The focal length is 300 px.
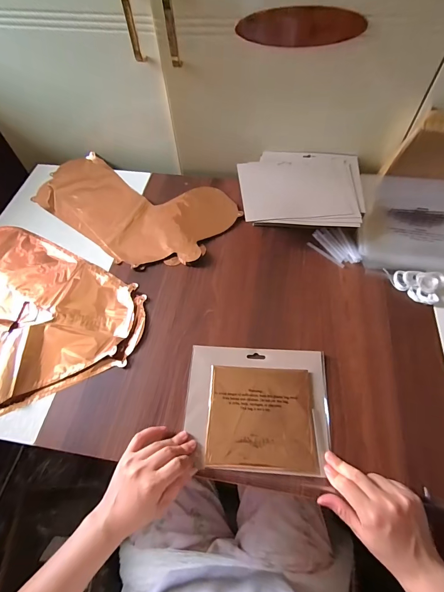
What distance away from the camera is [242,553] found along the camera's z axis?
1.574 ft

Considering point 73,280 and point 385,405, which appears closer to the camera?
point 385,405

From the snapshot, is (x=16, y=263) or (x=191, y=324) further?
(x=16, y=263)

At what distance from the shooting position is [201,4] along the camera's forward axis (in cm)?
88.6

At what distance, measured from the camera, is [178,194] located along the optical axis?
2.185 ft

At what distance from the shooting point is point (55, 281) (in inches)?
21.63

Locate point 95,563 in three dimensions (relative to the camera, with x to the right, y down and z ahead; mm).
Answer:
(-134, 284, 323)

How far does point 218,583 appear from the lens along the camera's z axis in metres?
0.37

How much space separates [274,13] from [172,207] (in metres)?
0.35

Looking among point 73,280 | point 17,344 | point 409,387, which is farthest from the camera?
point 73,280

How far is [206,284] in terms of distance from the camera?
0.54 meters

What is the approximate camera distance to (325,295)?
0.52 metres

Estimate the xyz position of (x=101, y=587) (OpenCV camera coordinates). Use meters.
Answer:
(-0.266, 0.645, 0.672)

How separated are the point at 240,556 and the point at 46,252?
0.62 m

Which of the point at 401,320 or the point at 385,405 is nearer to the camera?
the point at 385,405

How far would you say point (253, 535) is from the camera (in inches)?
19.40

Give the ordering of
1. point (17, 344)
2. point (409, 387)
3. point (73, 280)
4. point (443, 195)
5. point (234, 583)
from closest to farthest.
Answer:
point (234, 583), point (409, 387), point (17, 344), point (73, 280), point (443, 195)

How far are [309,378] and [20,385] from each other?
1.375 feet

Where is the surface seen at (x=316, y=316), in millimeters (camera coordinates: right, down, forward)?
(156, 34, 499)

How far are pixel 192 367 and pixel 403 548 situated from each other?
1.036 feet

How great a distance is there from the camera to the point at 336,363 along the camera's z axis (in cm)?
45.5

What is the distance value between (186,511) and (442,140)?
778 millimetres
